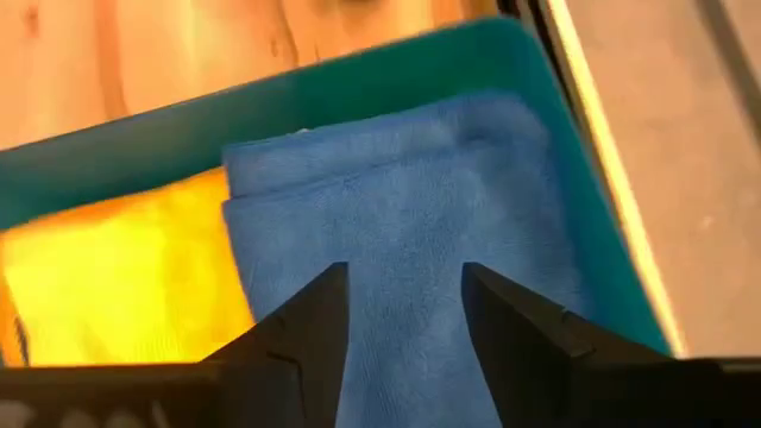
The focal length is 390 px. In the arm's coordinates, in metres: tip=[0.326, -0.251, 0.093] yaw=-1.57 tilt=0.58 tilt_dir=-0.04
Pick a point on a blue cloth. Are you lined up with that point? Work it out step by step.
Blue cloth: pixel (410, 192)
Going straight down, the gripper lands at: (399, 287)
Offset right in the picture: about 0.005 m
Offset up in the picture: about 0.040 m
Picture right, in the arm's axes = (cos(yaw), sin(yaw)) = (cos(-1.57), sin(-1.57)) = (0.001, -1.000)
Picture up, in the arm's axes = (-sin(yaw), cos(yaw)) = (1.000, 0.001)
Move = offset right * picture right + offset up * picture up = 0.005 * (0.001, -1.000) + 0.040 * (1.000, 0.001) = (0.040, -0.005) m
New position = tip + move = (0.326, -0.251) + (0.040, -0.005) = (0.366, -0.256) m
Distance to move = sqrt(0.040^2 + (-0.005)^2) = 0.040 m
Lined up (within 0.02 m)? 0.040 >= 0.02, so no
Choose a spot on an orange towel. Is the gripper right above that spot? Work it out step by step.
Orange towel: pixel (117, 266)
Going straight down, the gripper lands at: (399, 287)
Offset right in the picture: about -0.123 m
Offset up in the picture: about 0.008 m
Picture right, in the arm's axes = (cos(yaw), sin(yaw)) = (cos(-1.57), sin(-1.57)) = (0.001, -1.000)
Picture up, in the arm's axes = (-sin(yaw), cos(yaw)) = (1.000, 0.001)
Move = offset right * picture right + offset up * picture up = -0.123 * (0.001, -1.000) + 0.008 * (1.000, 0.001) = (0.008, 0.123) m
New position = tip + move = (0.326, -0.251) + (0.008, 0.123) = (0.334, -0.128) m
Distance to move = sqrt(0.008^2 + 0.123^2) = 0.123 m
Lined up (within 0.02 m)? 0.123 >= 0.02, so no
